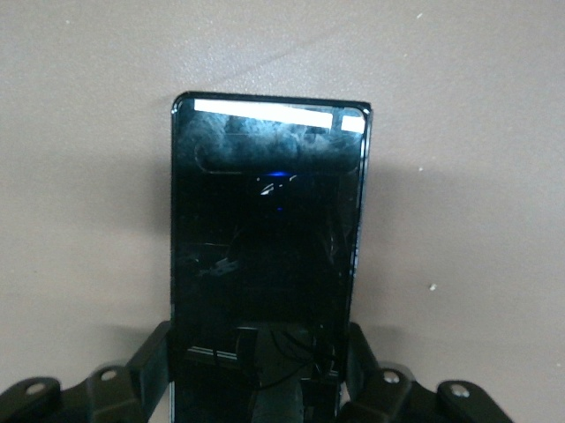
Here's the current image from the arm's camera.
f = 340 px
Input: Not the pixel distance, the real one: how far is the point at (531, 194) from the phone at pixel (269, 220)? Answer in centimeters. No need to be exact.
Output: 10
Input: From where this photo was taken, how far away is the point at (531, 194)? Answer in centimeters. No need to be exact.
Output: 14
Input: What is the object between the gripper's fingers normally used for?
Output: It is normally used for making calls, sending messages and running apps.
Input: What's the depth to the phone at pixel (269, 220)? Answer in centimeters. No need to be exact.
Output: 13
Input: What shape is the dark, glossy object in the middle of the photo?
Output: It is a flat rectangle with rounded corners.
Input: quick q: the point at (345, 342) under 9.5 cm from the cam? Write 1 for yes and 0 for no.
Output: 0
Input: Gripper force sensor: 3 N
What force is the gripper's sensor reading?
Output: The gripper's force sensor reads 3 N.
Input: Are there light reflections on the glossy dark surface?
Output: Yes, there are.
